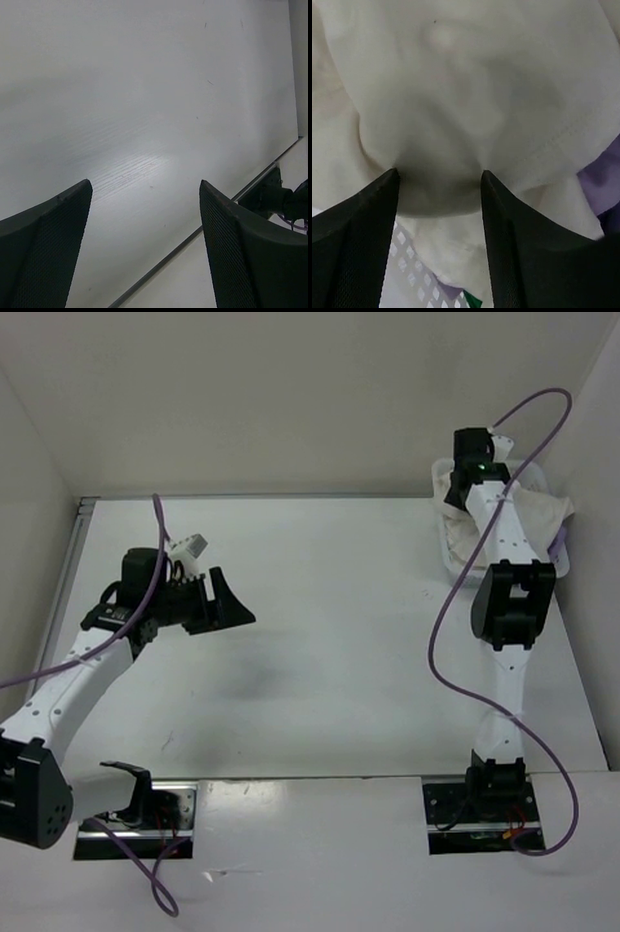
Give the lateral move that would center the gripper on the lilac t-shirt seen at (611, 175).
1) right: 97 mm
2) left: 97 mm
1
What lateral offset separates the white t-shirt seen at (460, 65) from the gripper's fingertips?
right: 10 mm
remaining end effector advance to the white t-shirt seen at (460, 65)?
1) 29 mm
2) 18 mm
1
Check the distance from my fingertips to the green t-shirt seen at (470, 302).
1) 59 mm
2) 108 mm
2
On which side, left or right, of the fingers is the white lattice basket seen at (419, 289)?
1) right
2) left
2
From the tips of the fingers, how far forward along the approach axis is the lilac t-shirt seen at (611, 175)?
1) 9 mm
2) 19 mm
2
